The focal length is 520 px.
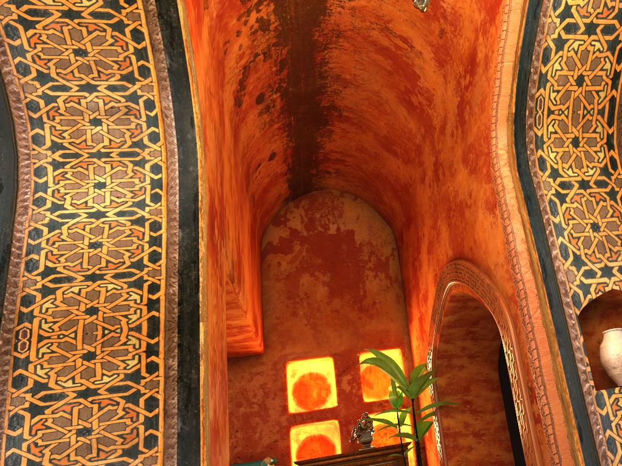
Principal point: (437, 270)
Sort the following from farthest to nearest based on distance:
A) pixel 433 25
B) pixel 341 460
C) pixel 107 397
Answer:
pixel 341 460 > pixel 433 25 > pixel 107 397

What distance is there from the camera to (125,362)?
2805 millimetres

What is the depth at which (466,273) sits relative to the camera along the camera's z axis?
4773 millimetres

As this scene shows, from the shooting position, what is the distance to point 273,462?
6063 mm

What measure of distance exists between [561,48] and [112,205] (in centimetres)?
310

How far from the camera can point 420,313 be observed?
687 cm

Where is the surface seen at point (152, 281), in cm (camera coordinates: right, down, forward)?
(-163, 7, 298)

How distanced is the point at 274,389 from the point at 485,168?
4531 millimetres

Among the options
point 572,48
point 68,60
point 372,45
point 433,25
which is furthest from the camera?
point 372,45

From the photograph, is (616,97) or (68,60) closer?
(68,60)

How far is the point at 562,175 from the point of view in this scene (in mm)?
3858

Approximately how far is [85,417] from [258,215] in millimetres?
4663

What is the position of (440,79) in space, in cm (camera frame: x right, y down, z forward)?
(1, -186, 504)

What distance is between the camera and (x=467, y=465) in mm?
6056

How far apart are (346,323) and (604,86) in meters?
4.96

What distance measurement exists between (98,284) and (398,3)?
11.4ft

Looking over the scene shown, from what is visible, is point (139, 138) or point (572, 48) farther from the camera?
point (572, 48)

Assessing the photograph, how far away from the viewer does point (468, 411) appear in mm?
6275

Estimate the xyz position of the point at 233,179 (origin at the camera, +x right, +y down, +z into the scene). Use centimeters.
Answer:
(-188, -83, 477)

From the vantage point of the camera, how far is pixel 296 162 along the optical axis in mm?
7089

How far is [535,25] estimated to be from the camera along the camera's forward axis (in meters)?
3.54

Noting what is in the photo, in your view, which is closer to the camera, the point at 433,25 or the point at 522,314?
the point at 522,314

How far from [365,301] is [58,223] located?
16.3ft
